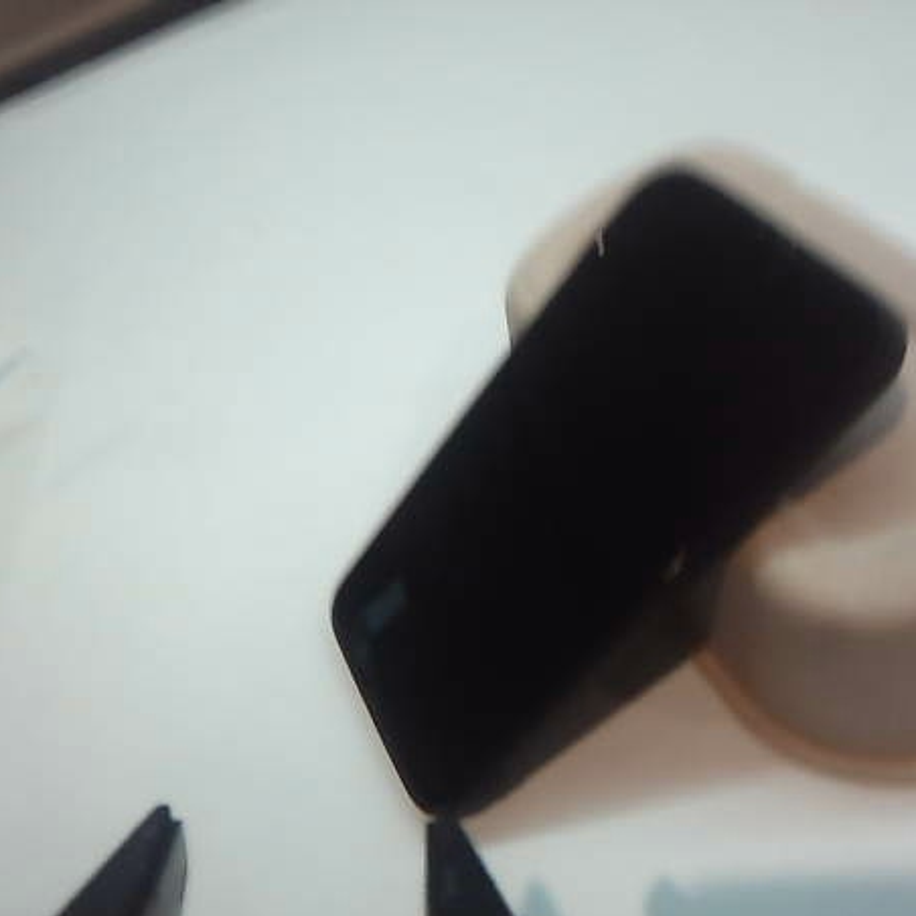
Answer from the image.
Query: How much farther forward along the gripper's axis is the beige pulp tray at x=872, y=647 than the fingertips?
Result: 7.7 centimeters from the fingertips.
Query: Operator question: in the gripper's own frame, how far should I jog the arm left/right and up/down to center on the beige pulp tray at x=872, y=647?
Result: The gripper should go 10.0 centimeters right and 4.0 centimeters down.
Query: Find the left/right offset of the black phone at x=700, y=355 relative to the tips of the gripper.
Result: About 7.0 centimeters right, I think.
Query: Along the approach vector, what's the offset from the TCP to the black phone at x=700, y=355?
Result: 11.8 centimeters.
